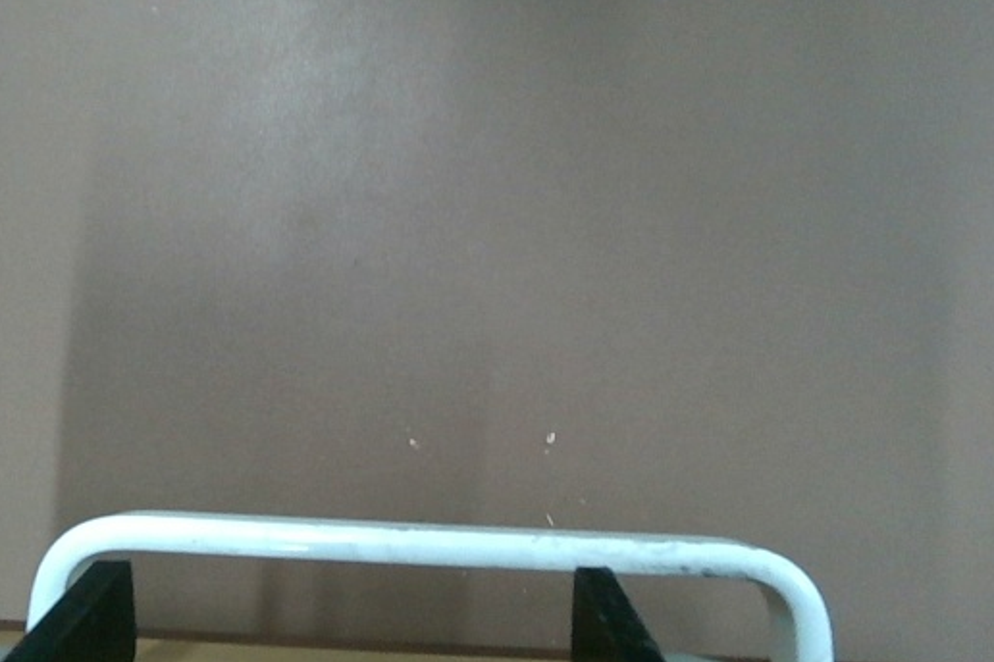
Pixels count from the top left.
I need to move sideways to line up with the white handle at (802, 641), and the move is 0.09 metres right.
